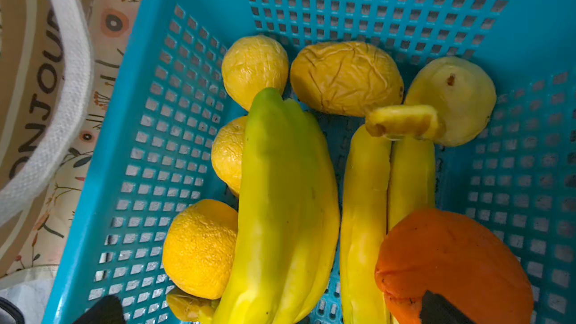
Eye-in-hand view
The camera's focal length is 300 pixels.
> If this photo were rotated a quarter turn counterclockwise, would the wrinkled yellow-orange fruit at pixel [344, 77] end up below or above the yellow fruit at pixel [199, 248]?
Above.
> Annotating this image, I draw a line starting at the wrinkled yellow-orange fruit at pixel [344, 77] and ending at the gripper. Does it head right or left?
Left.
> Looking from the bottom of the picture upward, is the yellow fruit at pixel [199, 248] seen earlier than the wrinkled yellow-orange fruit at pixel [344, 77]?
Yes.
> Is the part of the teal basket at pixel [549, 6] lost if only the left half of the frame is kept?
Yes.
> Turn the image a quarter turn counterclockwise. Which of the wrinkled yellow-orange fruit at pixel [344, 77] or the yellow fruit at pixel [199, 248] would then be further right?
The yellow fruit.
